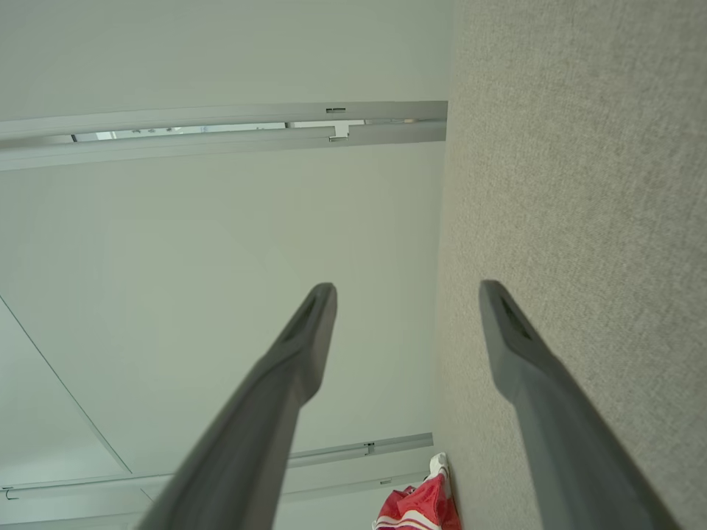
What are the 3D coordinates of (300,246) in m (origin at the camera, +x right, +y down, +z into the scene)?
(-0.092, -0.032, 0.663)

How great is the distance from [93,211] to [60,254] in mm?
108

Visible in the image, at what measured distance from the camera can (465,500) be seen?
0.422 m

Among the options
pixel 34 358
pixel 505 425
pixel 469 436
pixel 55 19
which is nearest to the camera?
pixel 505 425

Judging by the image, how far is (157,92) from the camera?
516 millimetres

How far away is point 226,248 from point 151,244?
0.116 meters

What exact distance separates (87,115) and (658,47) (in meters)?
0.643

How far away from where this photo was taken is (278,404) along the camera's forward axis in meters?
0.070

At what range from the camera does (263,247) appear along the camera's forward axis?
0.661 metres

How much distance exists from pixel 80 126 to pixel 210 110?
17.9cm

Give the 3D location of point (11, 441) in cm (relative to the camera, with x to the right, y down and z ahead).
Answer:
(-75.6, 39.1, 84.6)

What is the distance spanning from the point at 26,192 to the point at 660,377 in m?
0.781

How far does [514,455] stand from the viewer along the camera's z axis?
0.260 metres

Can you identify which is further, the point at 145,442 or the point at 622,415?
the point at 145,442

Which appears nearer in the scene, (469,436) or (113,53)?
(469,436)

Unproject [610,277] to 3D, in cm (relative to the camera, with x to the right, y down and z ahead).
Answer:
(11.1, 0.5, 14.5)

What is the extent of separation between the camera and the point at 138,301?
687 mm

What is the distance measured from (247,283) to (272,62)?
37.1cm

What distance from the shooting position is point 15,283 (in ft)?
2.173

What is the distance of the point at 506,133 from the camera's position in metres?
0.231

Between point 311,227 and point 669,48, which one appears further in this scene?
point 311,227

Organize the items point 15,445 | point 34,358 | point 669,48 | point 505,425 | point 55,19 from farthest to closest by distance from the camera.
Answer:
1. point 15,445
2. point 34,358
3. point 55,19
4. point 505,425
5. point 669,48

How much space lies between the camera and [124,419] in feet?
2.697
